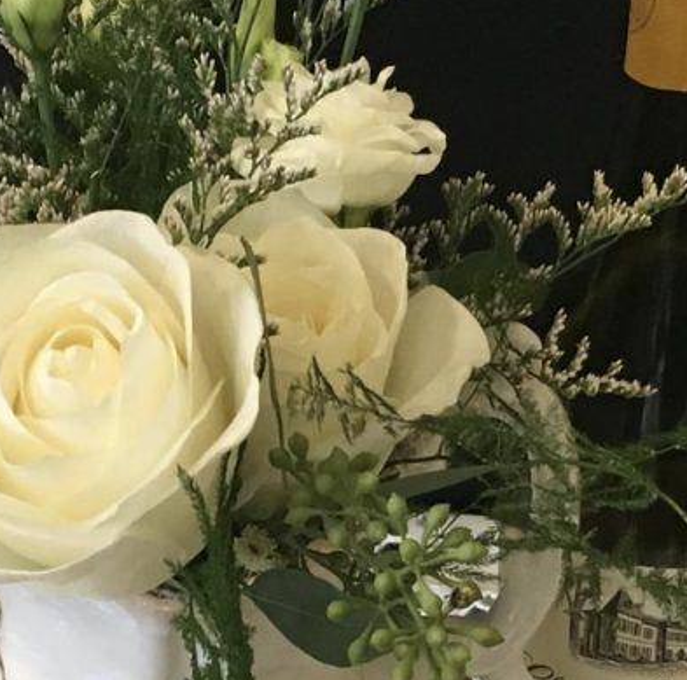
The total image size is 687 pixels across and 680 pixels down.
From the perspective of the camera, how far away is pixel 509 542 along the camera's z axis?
1.30 ft

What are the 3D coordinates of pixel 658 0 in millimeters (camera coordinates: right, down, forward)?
(101, -109, 536)

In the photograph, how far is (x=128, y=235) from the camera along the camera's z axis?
0.35 meters

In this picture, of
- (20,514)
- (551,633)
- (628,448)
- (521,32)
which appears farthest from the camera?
(521,32)

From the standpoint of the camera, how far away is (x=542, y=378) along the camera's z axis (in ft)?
1.42

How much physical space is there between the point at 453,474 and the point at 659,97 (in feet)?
0.89

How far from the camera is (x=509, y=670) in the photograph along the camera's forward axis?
0.49 metres

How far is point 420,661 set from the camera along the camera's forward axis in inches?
17.7

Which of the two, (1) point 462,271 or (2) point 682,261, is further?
(2) point 682,261

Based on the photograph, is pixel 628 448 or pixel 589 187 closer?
pixel 628 448

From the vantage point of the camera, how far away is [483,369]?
0.43 m

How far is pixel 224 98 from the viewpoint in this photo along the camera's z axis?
0.38 metres

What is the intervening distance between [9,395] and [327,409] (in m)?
0.07

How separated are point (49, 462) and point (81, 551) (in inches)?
0.8

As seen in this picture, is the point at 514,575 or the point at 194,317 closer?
the point at 194,317

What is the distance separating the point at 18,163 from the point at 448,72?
47 cm

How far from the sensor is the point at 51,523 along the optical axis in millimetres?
333

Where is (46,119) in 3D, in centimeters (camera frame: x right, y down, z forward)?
(-7, -5, 40)

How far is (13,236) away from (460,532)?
0.11 meters

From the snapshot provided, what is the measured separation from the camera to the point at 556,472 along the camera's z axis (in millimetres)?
406

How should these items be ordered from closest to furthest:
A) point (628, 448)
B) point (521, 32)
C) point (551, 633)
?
1. point (628, 448)
2. point (551, 633)
3. point (521, 32)

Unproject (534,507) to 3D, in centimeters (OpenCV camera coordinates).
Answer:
(5, 4, 41)

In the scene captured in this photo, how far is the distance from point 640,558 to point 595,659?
6 centimetres
